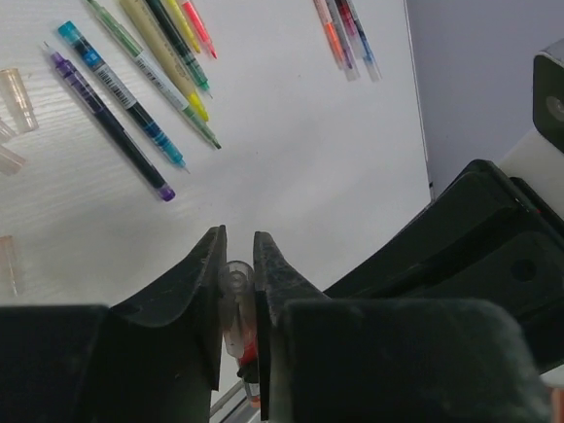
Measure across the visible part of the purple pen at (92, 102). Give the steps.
True size ≈ 12.1 cm
Edges: (45, 43), (171, 199)
Apparent size = √((171 - 45)² + (199 - 43)²) = 201 px
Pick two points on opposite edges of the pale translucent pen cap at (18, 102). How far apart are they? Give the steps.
True size ≈ 3.4 cm
Edges: (4, 69), (30, 130)
Apparent size = √((30 - 4)² + (130 - 69)²) = 66 px
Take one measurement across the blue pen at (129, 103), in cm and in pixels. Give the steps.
True size ≈ 11.7 cm
Edges: (62, 24), (184, 168)
Apparent size = √((184 - 62)² + (168 - 24)²) = 189 px
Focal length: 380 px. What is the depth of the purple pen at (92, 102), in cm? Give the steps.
Depth = focal length × true size / apparent size = 380 × 12.1 / 201 = 22.9 cm
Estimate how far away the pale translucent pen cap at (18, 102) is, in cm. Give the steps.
Depth = focal length × true size / apparent size = 380 × 3.4 / 66 = 19.6 cm
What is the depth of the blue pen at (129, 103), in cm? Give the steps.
Depth = focal length × true size / apparent size = 380 × 11.7 / 189 = 23.5 cm
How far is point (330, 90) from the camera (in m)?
0.414
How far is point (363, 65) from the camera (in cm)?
46.3
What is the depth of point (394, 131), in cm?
52.5
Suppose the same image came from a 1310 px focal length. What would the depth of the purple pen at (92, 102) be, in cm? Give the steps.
Depth = focal length × true size / apparent size = 1310 × 12.1 / 201 = 78.9 cm
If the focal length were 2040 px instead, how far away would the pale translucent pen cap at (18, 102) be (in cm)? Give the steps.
Depth = focal length × true size / apparent size = 2040 × 3.4 / 66 = 105.1 cm
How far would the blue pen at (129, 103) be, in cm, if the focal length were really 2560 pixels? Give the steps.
Depth = focal length × true size / apparent size = 2560 × 11.7 / 189 = 158.5 cm
